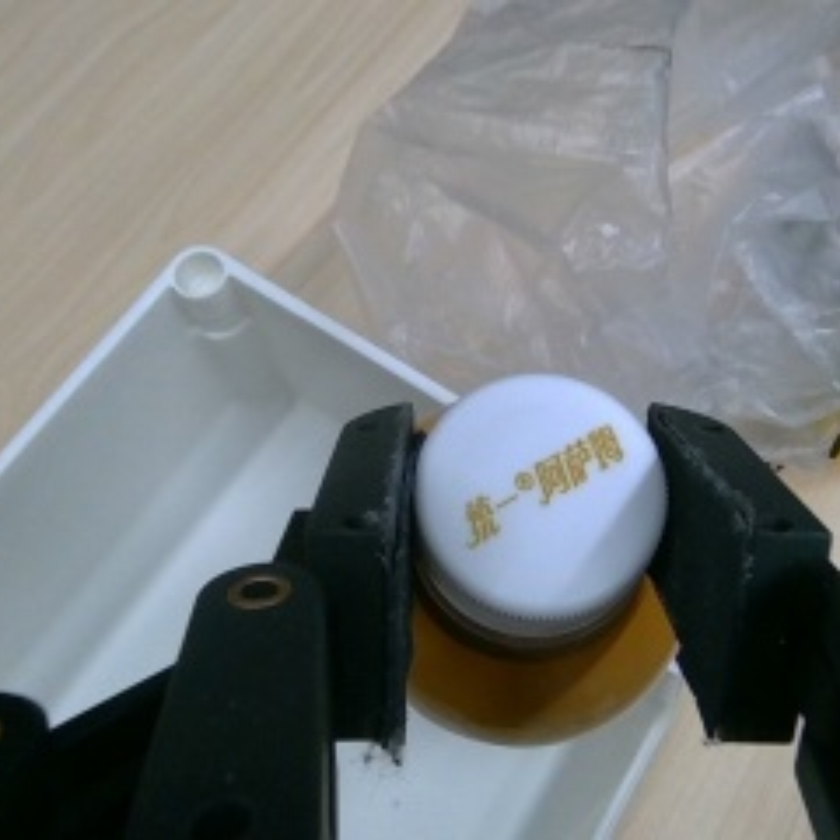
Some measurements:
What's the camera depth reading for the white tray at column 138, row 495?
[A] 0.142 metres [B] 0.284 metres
B
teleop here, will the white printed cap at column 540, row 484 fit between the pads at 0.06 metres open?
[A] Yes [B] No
A
